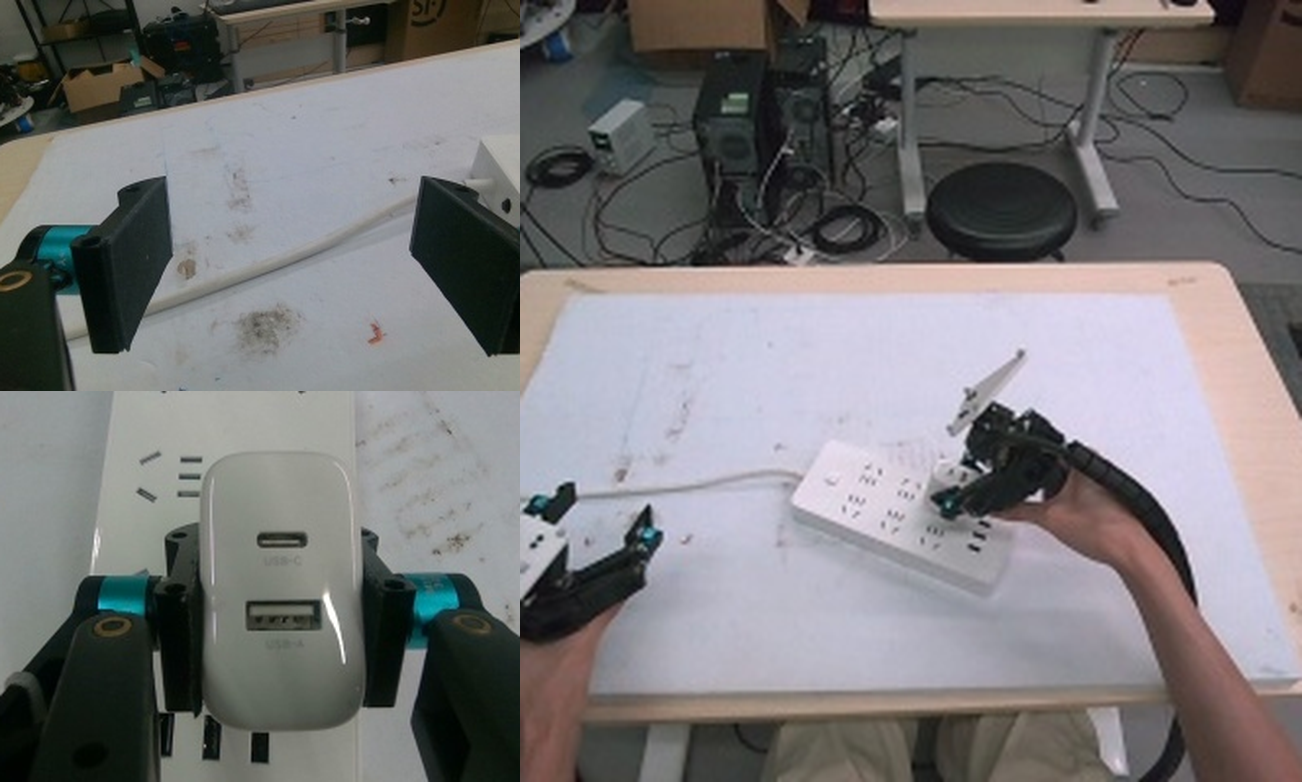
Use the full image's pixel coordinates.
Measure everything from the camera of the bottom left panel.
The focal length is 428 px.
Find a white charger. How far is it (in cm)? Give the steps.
Location: (283, 590)
Edge pixels: (279, 452), (284, 729)
Size in pixels = √((284 − 279)² + (729 − 452)²) = 277 px
True size ≈ 6.1 cm
Distance = focal length × true size / size in pixels = 428 × 6.1 / 277 = 9.4 cm
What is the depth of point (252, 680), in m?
0.087
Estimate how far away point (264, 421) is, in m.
0.148
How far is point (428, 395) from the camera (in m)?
0.180
